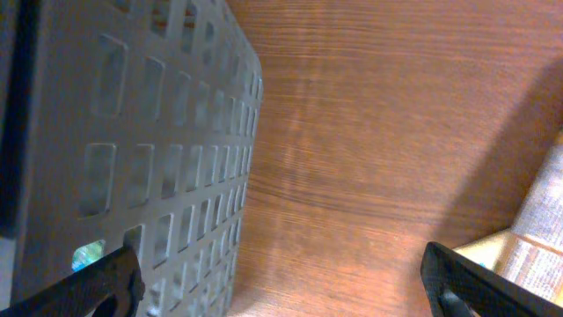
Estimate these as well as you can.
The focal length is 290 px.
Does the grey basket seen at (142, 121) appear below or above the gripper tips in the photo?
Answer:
above
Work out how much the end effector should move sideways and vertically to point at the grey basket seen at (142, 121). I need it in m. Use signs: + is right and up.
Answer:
-0.061, 0.032
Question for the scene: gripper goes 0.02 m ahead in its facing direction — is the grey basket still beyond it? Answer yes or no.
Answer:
yes
